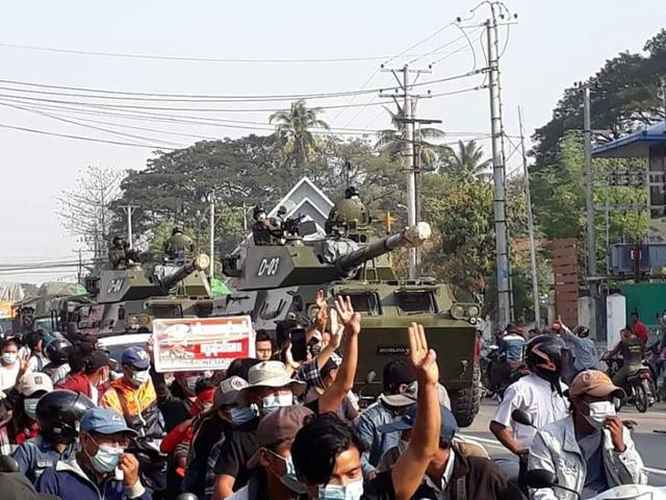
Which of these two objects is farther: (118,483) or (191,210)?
(191,210)

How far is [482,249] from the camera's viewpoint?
146 ft

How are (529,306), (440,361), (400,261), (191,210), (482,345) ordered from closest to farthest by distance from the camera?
(440,361)
(482,345)
(529,306)
(400,261)
(191,210)

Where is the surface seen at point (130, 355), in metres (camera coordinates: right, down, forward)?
(-1.44, 0.75, 10.07)

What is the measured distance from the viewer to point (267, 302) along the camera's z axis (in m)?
20.4

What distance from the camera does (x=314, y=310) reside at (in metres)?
17.4

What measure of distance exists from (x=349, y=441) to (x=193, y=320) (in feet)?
22.0

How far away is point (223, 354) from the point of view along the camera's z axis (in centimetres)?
1113

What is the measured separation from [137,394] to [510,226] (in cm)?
3854

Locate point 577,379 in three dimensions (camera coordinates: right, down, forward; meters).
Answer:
(1.12, 0.59, 6.48)

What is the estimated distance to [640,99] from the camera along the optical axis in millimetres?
60156

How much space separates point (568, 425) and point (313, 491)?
2.15 meters

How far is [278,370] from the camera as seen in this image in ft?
20.9

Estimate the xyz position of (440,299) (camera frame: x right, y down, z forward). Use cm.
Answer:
(140, 64, 1841)

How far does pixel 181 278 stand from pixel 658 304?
579 inches

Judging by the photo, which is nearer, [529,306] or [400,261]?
[529,306]

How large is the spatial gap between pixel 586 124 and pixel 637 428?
62.9 ft

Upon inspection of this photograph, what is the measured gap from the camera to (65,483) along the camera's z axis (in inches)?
229

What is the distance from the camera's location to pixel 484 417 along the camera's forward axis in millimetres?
21391

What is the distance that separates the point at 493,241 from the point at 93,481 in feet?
127

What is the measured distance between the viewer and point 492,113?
34.4m

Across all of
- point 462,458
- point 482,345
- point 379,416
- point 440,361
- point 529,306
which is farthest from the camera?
point 529,306

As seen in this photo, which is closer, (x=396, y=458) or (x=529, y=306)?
(x=396, y=458)
